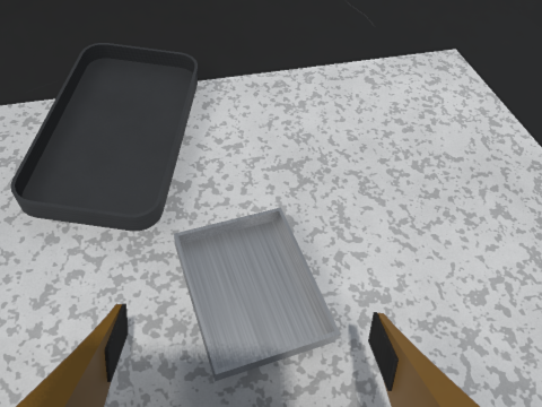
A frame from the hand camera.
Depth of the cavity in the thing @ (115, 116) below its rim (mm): 10 mm
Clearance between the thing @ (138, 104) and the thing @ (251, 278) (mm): 15 mm
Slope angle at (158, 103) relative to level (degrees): 0°
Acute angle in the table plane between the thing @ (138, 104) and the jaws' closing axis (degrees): 84°
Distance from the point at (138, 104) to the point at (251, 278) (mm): 127 mm
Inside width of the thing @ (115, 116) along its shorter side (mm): 68 mm
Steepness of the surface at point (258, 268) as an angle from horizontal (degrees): 0°
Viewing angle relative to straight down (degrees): 37°
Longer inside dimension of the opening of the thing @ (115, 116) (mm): 120 mm
